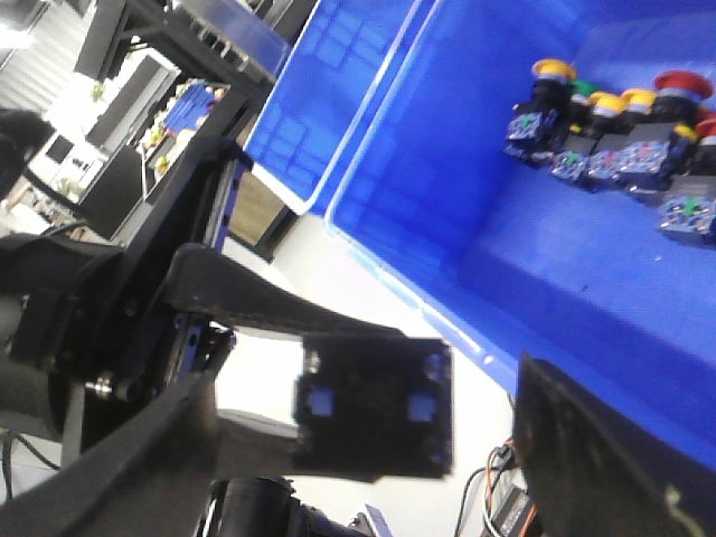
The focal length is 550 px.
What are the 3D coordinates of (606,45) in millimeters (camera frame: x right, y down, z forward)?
(240, -200, 529)

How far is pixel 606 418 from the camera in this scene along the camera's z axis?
3.44 inches

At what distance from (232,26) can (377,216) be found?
1.812ft

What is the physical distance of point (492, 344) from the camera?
0.28m

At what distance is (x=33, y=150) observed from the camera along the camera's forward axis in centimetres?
16.3

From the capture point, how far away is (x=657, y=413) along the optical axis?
14.17 inches

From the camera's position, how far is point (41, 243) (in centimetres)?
19.0

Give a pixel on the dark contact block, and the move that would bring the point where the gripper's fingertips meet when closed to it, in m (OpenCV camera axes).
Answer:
[375, 408], offset (0.001, 0.001, 0.002)

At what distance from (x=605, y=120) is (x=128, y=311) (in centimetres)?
41.9

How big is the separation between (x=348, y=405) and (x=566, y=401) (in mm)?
46

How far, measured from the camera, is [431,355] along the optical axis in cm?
12.1

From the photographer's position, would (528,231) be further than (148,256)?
Yes

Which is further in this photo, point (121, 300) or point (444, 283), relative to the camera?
point (444, 283)

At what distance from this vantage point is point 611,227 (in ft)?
1.48

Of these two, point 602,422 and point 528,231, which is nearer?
point 602,422

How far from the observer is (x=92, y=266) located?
0.17m

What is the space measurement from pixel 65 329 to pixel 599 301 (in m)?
0.39

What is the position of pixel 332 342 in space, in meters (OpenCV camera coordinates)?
(-0.005, 0.020, 0.124)
